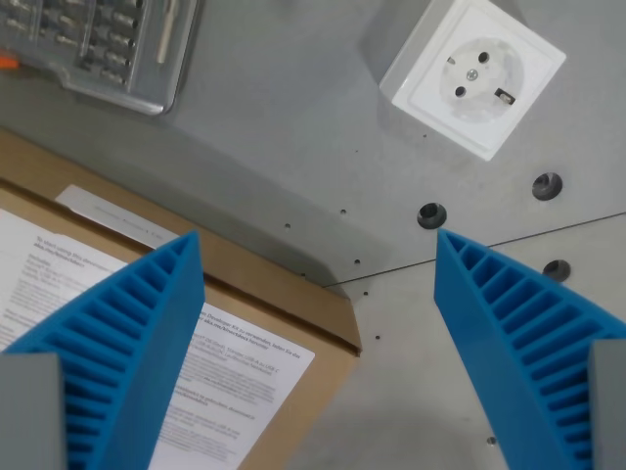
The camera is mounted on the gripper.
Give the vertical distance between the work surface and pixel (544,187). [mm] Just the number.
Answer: 0
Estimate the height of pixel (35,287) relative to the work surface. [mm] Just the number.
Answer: 58
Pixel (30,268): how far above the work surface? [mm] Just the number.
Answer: 59
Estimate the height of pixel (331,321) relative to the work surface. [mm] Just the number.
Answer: 46
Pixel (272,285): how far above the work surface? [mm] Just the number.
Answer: 34
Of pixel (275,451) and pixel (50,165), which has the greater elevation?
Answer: pixel (275,451)
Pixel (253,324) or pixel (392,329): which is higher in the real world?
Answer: pixel (253,324)
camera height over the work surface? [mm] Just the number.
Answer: 339
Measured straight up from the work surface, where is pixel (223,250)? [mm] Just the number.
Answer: 19
